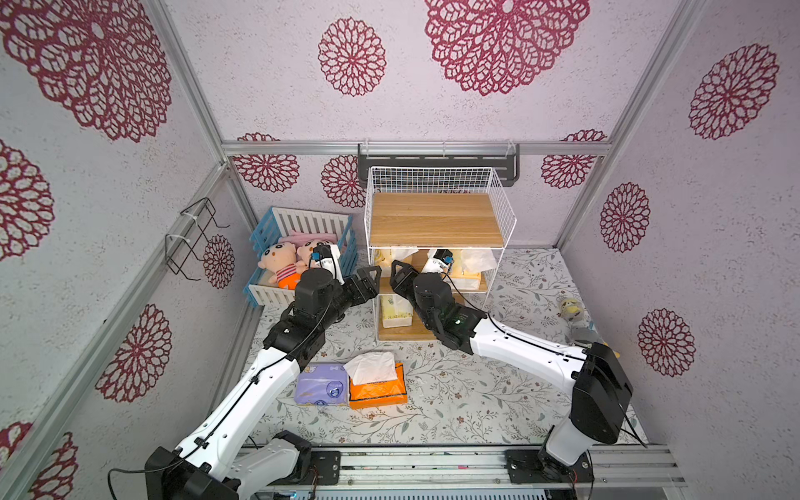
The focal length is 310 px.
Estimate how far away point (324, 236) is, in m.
1.103
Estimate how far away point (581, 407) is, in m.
0.460
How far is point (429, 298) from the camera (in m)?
0.582
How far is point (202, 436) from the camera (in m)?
0.411
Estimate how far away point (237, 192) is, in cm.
104.3
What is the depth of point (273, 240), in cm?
113.2
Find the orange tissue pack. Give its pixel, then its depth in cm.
(377, 380), 82.0 cm
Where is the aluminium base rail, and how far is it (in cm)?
(276, 471), 58.8 cm
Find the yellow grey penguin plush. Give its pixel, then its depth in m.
(572, 309), 0.997 m
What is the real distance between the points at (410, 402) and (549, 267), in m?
0.742
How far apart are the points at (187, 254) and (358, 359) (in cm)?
51.1
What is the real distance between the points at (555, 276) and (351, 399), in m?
0.853
